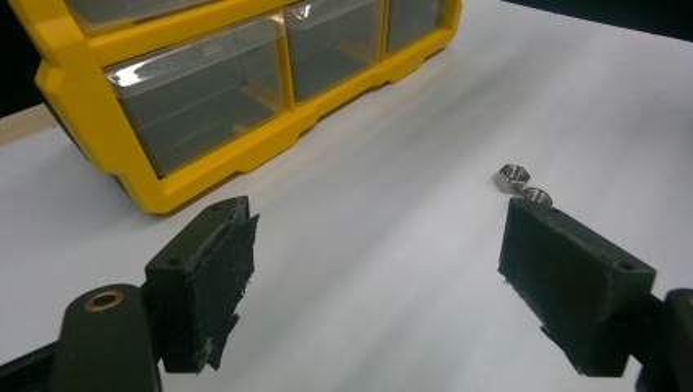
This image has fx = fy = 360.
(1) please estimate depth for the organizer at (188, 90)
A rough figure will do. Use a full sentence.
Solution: The organizer at (188, 90) appears at a camera distance of 22cm.
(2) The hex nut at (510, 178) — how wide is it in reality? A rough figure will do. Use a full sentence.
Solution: A gripper closing on the hex nut at (510, 178) needs an opening of about 2cm.
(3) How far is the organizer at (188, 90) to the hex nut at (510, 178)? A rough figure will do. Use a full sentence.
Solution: The distance of the organizer at (188, 90) from the hex nut at (510, 178) is about 23cm.
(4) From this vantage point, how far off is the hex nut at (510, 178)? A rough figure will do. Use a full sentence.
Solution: The hex nut at (510, 178) lies at roughly 27cm from the camera.
